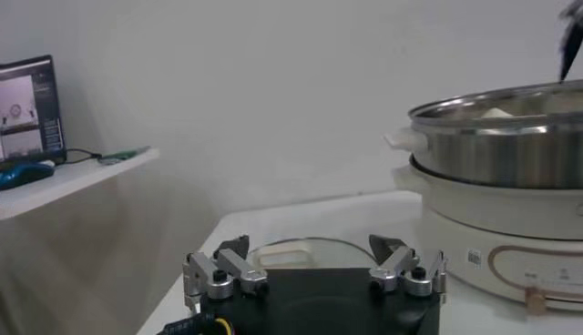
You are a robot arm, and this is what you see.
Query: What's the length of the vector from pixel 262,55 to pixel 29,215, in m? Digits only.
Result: 0.823
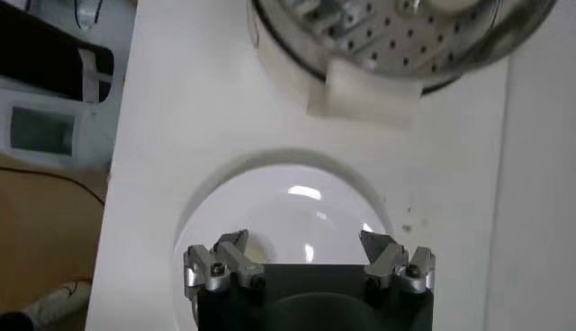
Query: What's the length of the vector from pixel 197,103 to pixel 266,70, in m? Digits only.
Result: 0.113
